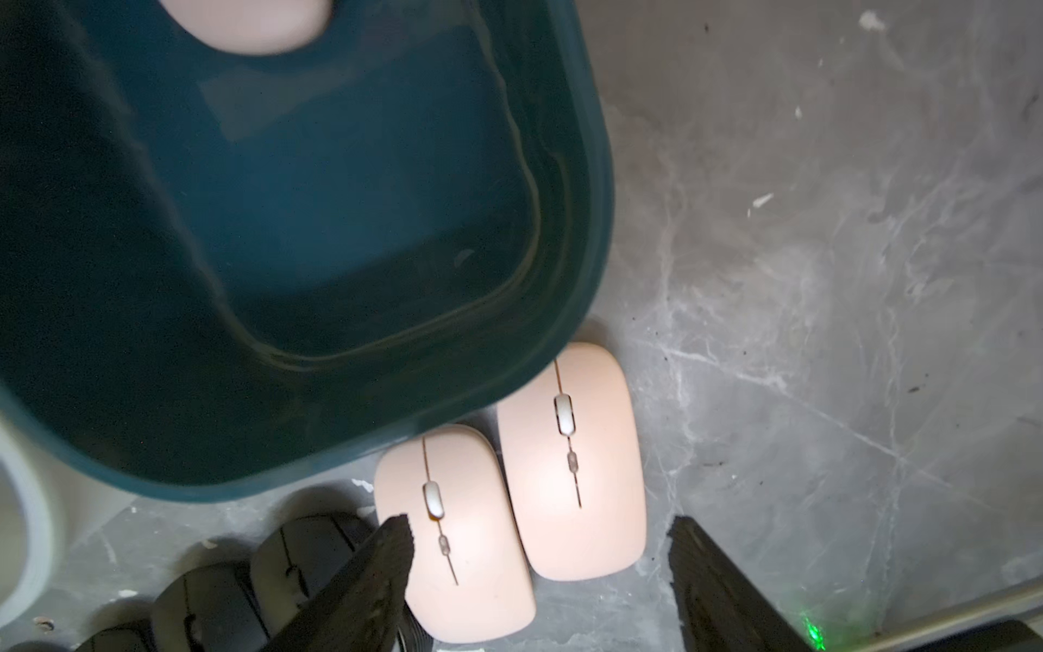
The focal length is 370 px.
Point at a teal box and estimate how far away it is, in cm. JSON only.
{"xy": [338, 254], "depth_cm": 14.8}
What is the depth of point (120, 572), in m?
0.185
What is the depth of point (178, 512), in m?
0.178
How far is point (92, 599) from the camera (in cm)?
18.8
